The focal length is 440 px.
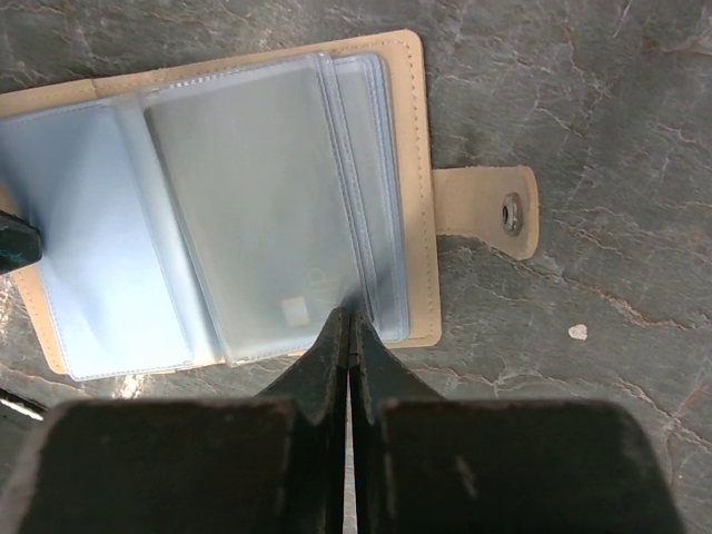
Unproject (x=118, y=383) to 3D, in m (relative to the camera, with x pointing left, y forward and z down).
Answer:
(0.099, 0.181, 0.048)

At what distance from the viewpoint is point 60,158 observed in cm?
14.4

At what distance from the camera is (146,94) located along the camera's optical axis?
0.136 meters

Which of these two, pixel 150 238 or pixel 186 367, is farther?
pixel 186 367

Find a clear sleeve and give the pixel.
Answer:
[256, 200]

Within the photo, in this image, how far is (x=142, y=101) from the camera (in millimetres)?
136

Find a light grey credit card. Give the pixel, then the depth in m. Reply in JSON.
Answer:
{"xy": [261, 223], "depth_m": 0.145}

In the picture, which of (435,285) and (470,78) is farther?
(435,285)

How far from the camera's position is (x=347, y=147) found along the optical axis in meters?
0.137

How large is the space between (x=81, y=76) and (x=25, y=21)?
0.021m

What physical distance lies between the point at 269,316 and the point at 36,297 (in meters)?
0.092

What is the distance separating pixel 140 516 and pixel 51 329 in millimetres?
175

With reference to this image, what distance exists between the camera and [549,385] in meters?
0.166

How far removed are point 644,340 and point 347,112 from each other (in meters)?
0.132

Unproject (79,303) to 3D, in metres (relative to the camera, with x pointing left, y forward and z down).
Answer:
(0.102, 0.161, 0.013)

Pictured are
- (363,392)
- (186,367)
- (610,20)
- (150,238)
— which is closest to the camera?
(363,392)

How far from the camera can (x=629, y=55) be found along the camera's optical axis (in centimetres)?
12.5

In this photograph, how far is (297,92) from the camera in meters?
0.133

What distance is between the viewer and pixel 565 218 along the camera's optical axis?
0.469ft
